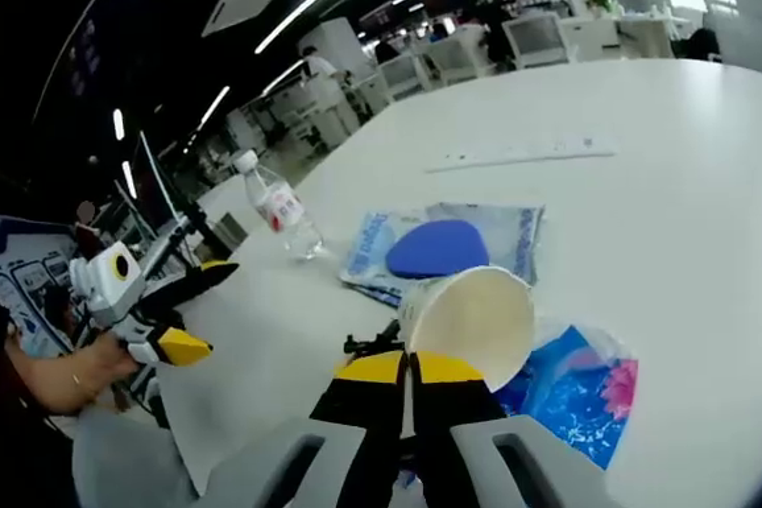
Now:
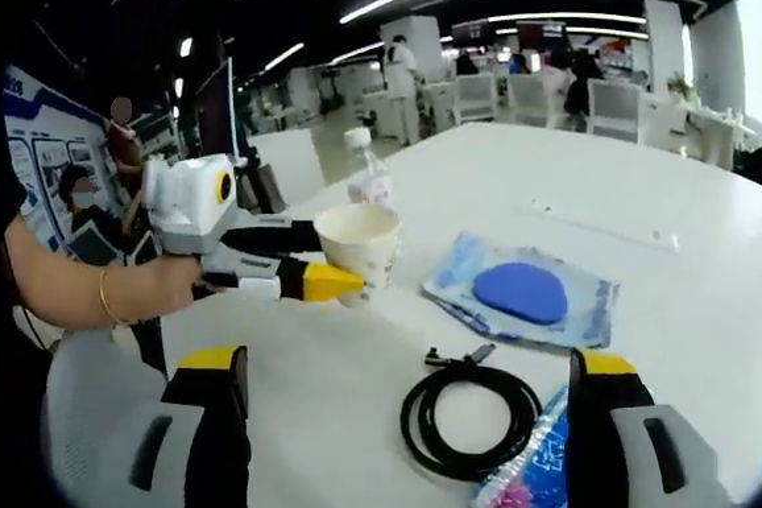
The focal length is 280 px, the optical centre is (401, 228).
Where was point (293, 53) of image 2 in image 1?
[222, 98]
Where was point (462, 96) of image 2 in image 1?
[389, 83]
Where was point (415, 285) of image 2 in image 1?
[336, 279]
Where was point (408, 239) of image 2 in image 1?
[331, 237]
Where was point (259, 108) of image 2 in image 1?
[209, 162]
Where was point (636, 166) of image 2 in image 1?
[558, 84]
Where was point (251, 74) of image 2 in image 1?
[190, 132]
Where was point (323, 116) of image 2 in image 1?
[271, 148]
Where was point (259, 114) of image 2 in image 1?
[211, 167]
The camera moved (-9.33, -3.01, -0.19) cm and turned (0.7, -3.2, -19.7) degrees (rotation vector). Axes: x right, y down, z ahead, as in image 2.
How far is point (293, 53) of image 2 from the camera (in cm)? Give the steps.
Same point in image 1: (222, 98)
Lens distortion: too large to triangulate
Depth by eye ≈ 470.6 cm
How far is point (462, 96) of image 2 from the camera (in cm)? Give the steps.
Same point in image 1: (389, 83)
Lens distortion: too large to triangulate
Depth by eye ≈ 266.3 cm
